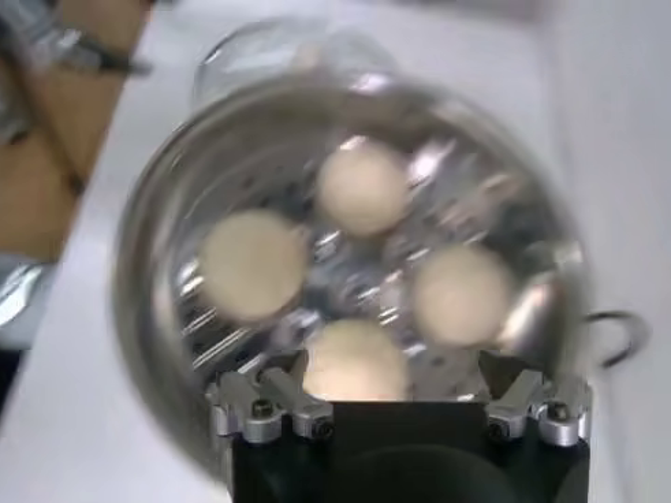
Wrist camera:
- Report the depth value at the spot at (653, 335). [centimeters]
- Roughly 51cm.
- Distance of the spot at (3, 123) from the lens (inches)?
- It's about 53in away.
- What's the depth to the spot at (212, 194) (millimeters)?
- It's about 338mm away.
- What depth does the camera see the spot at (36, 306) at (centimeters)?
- 102cm or so.
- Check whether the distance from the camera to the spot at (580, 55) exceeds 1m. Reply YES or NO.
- NO.
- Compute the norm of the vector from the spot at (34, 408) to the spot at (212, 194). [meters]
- It's about 0.27m.
